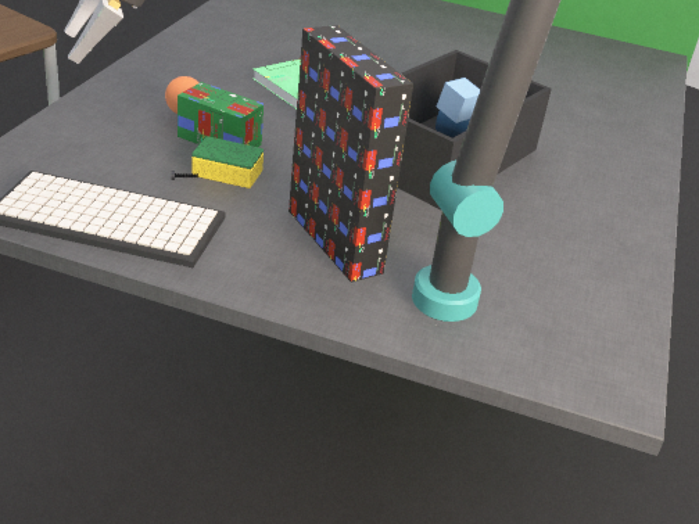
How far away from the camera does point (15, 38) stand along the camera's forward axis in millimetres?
2072

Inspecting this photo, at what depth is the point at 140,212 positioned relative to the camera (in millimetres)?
1269

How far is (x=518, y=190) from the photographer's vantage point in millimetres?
1464

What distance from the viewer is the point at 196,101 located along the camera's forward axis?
56.37 inches

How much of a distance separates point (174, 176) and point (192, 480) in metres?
0.62

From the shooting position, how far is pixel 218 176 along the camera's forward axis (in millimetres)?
1382

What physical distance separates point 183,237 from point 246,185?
0.599ft

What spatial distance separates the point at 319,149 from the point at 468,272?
0.26 m

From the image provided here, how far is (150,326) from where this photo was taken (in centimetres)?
201.1

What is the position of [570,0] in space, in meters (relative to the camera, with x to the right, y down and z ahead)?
(0.517, -0.611, 2.070)

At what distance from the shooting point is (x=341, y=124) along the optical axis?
3.734ft

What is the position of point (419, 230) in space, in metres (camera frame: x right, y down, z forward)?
(0.105, -0.047, 1.337)

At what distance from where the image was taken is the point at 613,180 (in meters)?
1.53

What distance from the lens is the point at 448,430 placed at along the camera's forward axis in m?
1.84

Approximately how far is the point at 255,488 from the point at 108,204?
2.175 ft

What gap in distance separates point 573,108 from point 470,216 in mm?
772

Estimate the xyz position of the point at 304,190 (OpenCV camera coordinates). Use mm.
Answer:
(-64, -102, 1277)
